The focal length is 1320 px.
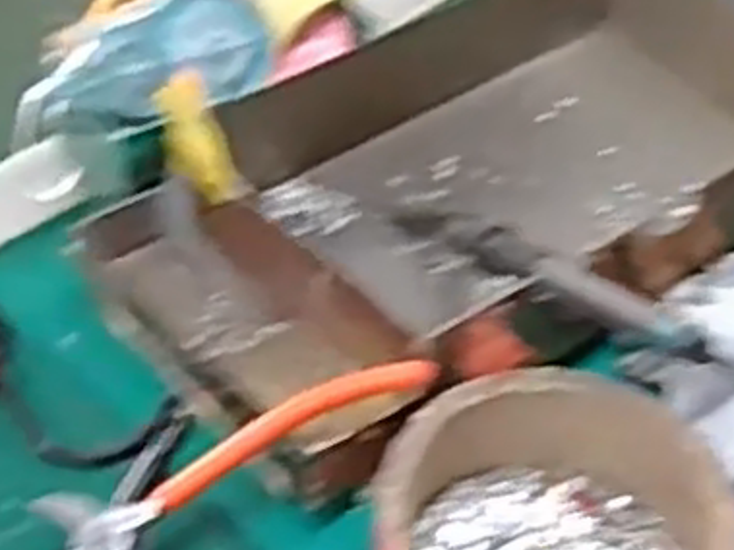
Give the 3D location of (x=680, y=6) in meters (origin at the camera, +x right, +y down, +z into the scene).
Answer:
(0.160, -0.137, 0.672)

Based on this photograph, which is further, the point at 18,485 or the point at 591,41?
the point at 591,41

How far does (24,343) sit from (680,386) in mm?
268

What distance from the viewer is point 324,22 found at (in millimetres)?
628

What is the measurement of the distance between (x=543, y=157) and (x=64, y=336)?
0.247 meters

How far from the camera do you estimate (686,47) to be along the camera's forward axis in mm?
673

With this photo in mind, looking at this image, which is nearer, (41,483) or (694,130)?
(41,483)

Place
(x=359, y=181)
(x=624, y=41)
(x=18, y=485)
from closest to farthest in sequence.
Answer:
(x=18, y=485) < (x=359, y=181) < (x=624, y=41)

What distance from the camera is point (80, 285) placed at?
22.50 inches

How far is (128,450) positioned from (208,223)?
0.345 ft

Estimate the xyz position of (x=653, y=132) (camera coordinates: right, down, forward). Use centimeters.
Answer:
(14.4, -7.2, 66.0)

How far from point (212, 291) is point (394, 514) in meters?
0.165

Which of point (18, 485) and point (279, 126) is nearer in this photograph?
point (18, 485)

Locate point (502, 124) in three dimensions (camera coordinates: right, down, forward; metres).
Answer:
(0.068, -0.076, 0.666)

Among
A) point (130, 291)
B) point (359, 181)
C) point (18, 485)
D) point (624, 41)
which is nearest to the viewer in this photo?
point (18, 485)

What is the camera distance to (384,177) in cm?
63.0

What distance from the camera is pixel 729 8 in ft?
2.159

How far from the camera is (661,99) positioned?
67.3 cm

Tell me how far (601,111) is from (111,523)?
338 millimetres

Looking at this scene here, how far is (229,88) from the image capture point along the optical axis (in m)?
0.592

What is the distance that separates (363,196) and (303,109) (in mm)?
65

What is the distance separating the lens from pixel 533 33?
2.301ft

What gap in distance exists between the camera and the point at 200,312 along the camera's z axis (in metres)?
0.560
